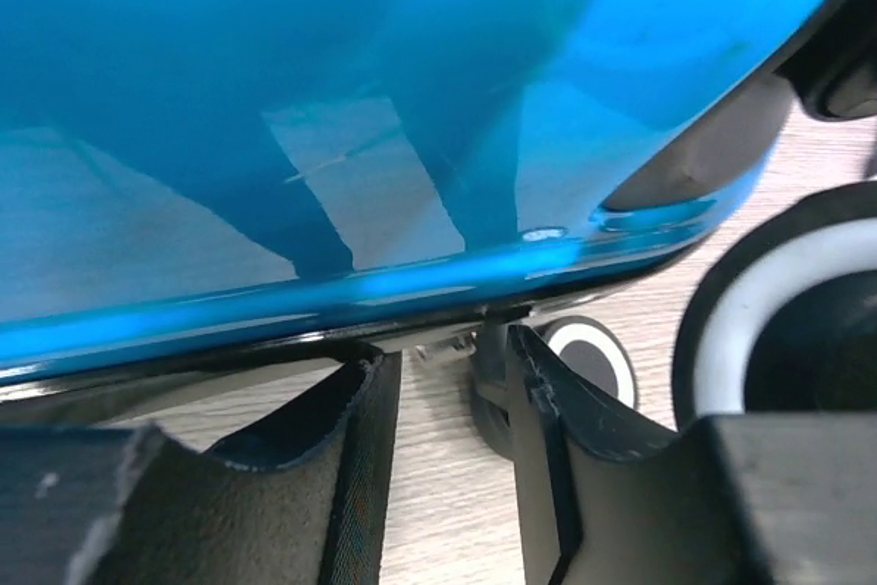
Do I correct left or right to get aligned with the wheel @ column 814, row 315?
A. right
B. left
A
